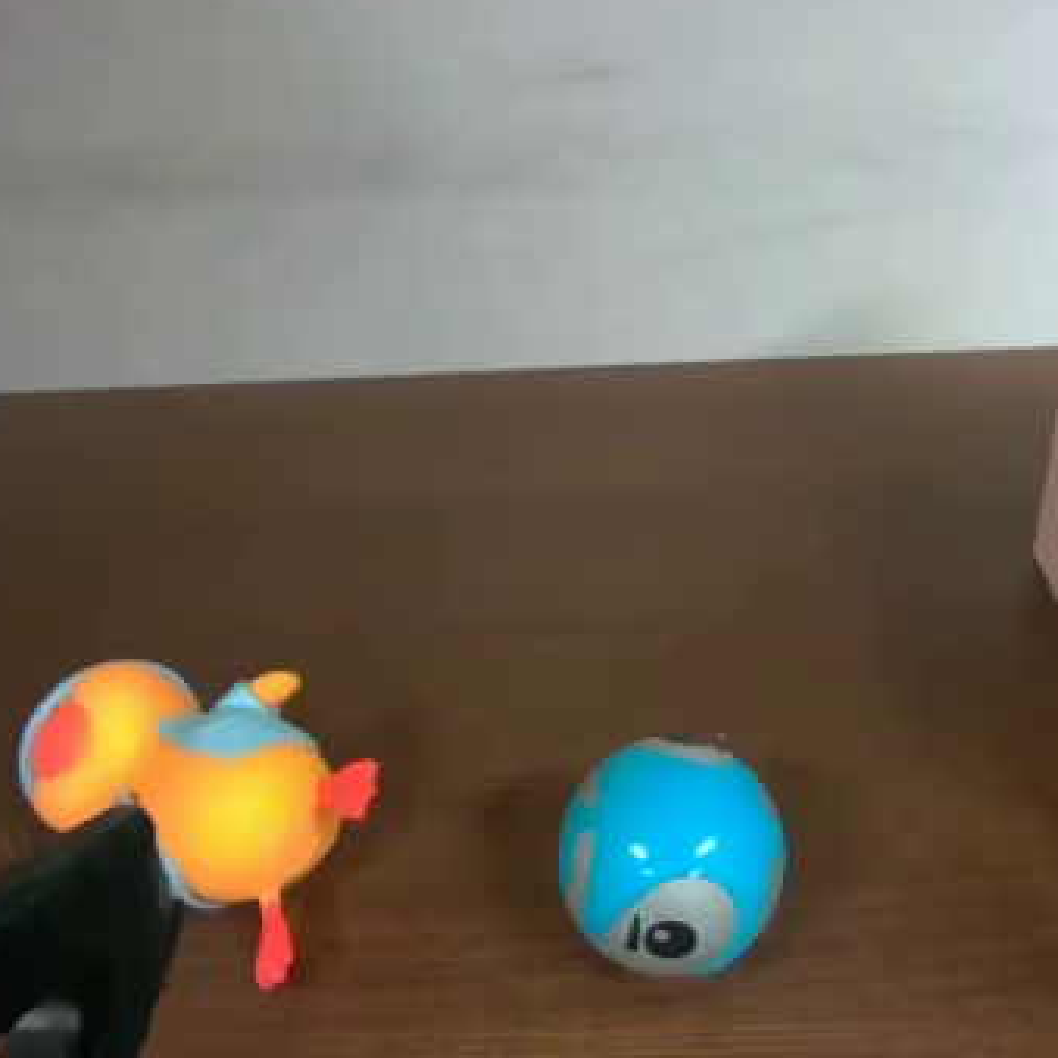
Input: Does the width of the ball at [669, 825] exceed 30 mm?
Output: yes
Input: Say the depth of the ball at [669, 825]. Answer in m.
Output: 0.244 m
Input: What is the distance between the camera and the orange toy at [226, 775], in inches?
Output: 10.7 in
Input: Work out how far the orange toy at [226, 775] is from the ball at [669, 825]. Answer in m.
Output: 0.123 m
